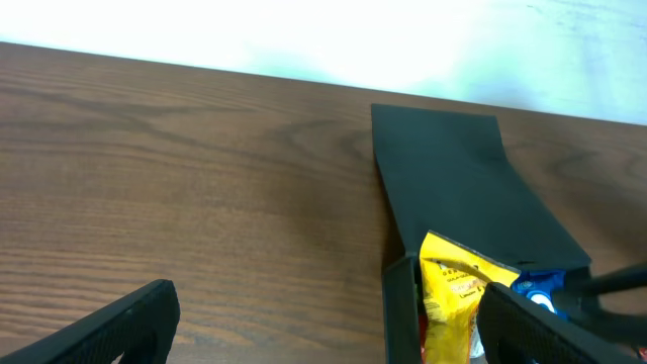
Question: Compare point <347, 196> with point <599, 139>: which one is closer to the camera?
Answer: Point <347, 196>

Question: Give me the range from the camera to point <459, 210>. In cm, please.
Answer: Approx. 37.1 cm

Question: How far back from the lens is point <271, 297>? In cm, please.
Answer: Approx. 35.3 cm

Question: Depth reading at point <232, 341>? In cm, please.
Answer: Approx. 33.0 cm

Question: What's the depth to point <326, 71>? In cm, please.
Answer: Approx. 49.5 cm

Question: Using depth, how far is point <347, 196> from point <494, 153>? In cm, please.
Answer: Approx. 23.2 cm

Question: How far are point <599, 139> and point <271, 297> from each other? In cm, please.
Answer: Approx. 56.5 cm

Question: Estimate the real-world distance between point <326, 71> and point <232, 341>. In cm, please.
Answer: Approx. 38.0 cm

